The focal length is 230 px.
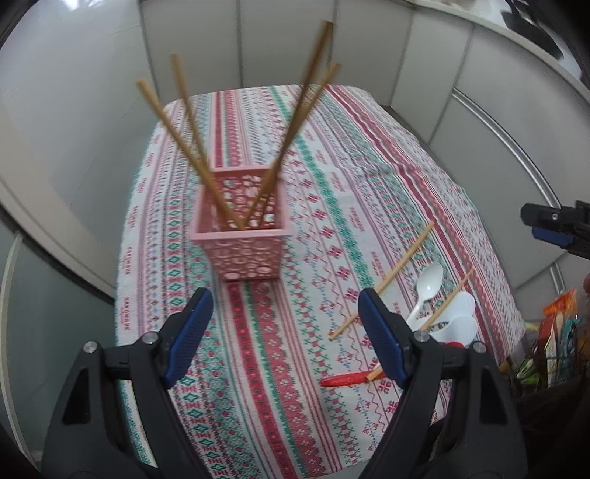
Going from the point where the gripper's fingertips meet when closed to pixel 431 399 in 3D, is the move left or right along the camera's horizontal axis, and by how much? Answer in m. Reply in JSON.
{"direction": "right", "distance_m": 0.043}

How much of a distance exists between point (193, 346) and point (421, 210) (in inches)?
14.05

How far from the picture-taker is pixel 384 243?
0.278 m

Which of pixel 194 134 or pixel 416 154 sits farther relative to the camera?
pixel 416 154

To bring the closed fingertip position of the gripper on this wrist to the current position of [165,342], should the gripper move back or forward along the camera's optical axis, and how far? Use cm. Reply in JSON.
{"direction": "back", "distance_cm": 6.4}

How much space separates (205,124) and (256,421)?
501 mm

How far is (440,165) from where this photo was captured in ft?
2.764

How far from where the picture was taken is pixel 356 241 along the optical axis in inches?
10.90

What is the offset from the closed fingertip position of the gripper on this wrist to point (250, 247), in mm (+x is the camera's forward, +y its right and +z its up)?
(48, -27, 24)

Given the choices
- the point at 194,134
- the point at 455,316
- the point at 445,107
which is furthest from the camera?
the point at 445,107

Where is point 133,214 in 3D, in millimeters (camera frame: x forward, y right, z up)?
(277, -222, 27)

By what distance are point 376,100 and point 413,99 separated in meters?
0.223

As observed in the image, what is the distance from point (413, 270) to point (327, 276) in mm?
119

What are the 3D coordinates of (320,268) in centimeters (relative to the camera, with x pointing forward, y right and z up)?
(25.5, 4.1, -3.9)

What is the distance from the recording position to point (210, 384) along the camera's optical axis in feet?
0.579

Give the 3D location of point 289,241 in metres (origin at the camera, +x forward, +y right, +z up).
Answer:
(0.273, 0.006, -0.009)

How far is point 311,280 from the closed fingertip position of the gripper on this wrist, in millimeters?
121

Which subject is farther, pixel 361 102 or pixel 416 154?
pixel 361 102

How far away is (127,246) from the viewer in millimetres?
249

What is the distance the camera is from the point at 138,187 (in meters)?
0.311

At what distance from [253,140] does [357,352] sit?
1.207ft

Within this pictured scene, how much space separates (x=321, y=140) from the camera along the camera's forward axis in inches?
15.61

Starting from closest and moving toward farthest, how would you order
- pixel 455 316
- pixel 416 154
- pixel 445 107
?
1. pixel 455 316
2. pixel 416 154
3. pixel 445 107

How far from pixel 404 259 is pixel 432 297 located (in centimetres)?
6.5

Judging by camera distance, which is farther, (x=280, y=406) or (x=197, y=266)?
(x=197, y=266)

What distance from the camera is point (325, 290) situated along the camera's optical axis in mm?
241

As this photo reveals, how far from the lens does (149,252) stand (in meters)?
0.248
